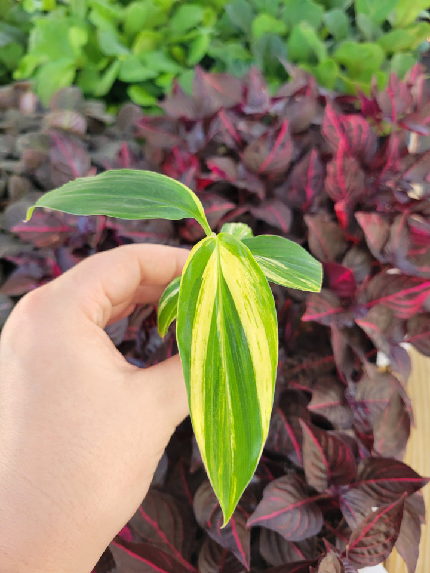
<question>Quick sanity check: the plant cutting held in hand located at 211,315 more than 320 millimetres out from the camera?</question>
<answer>nope</answer>
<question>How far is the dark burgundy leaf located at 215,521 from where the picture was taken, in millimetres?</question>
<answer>The depth is 287 millimetres.</answer>
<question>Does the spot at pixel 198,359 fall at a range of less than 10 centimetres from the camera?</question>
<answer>nope</answer>
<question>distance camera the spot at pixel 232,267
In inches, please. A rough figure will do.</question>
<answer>Close to 8 inches.</answer>
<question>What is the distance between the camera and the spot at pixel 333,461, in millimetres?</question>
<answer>Estimated at 295 millimetres.</answer>
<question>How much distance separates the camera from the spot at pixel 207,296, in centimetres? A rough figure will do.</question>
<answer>I'd estimate 19 centimetres.</answer>
